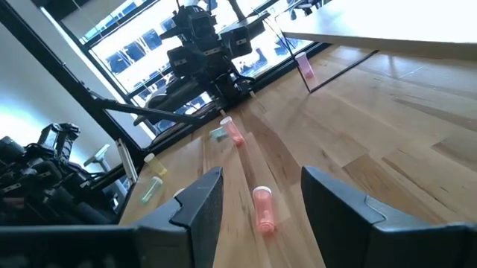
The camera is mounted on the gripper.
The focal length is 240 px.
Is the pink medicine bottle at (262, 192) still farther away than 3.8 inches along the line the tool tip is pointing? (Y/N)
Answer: Y
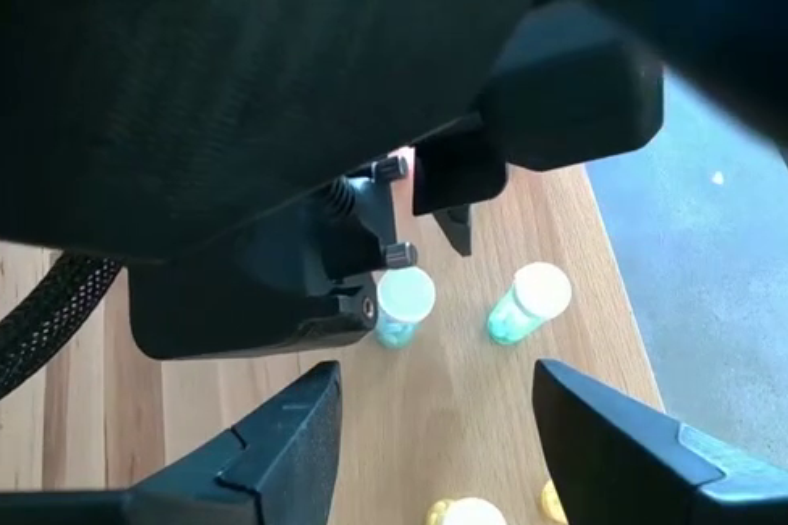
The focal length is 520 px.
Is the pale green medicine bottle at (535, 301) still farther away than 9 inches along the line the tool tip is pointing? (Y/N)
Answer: N
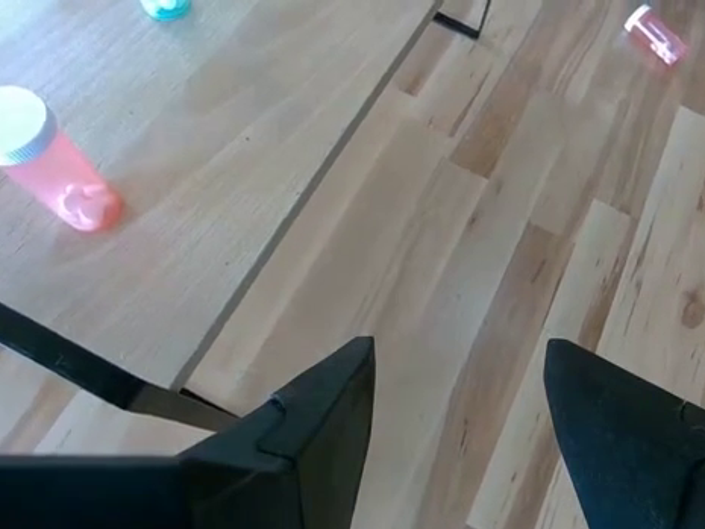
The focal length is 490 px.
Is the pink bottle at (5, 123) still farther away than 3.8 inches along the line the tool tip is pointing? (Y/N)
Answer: N
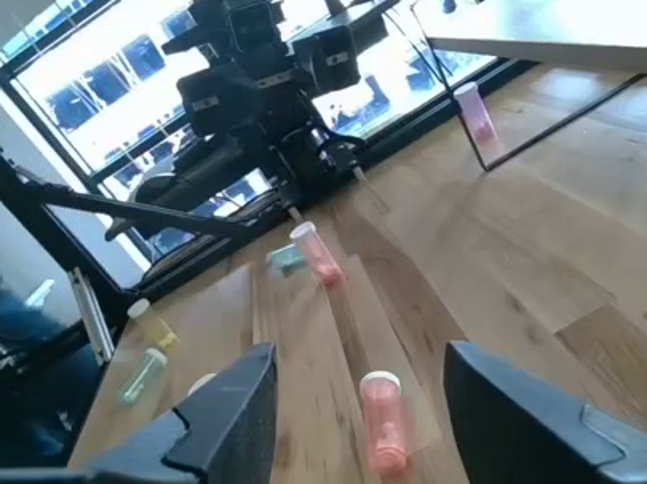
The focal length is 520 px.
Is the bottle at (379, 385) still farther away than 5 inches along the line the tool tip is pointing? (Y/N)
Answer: Y
